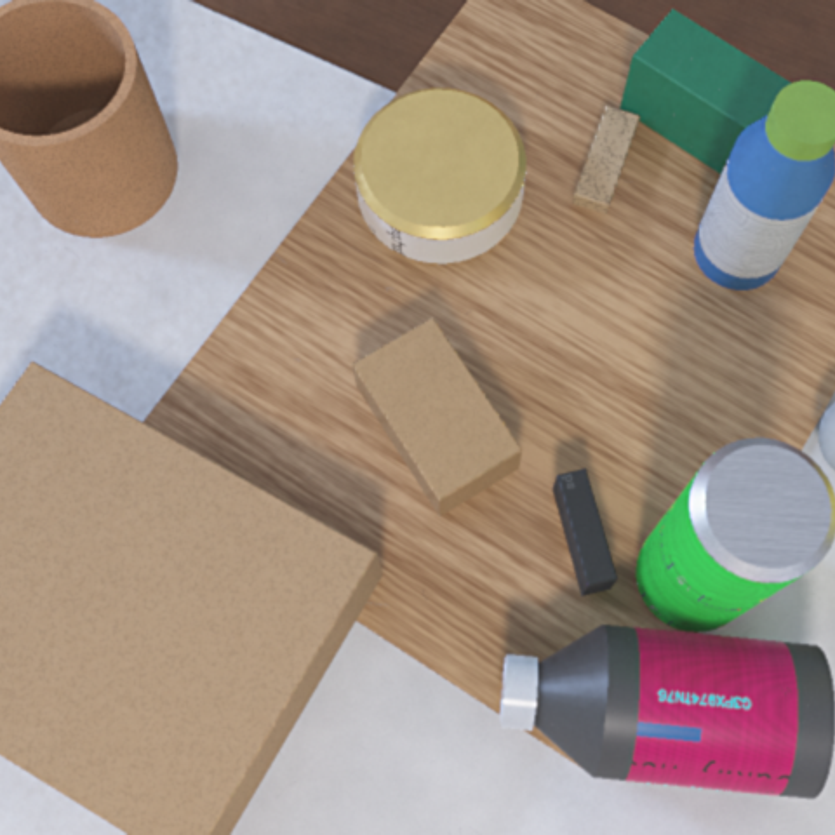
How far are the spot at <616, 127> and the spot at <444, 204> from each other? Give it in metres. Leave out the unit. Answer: 0.110
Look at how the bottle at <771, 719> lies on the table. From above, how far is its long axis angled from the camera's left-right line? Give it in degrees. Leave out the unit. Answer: 6
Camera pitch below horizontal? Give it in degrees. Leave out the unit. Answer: 71
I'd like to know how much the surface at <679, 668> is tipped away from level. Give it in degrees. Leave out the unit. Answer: 24
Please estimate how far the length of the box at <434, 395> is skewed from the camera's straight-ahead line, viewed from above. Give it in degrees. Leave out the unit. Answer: 27
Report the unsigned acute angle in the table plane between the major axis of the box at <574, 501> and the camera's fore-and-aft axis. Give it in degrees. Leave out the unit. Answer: 8
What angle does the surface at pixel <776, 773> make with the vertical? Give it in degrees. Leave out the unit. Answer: 41
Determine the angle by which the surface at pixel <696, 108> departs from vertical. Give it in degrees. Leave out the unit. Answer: 1
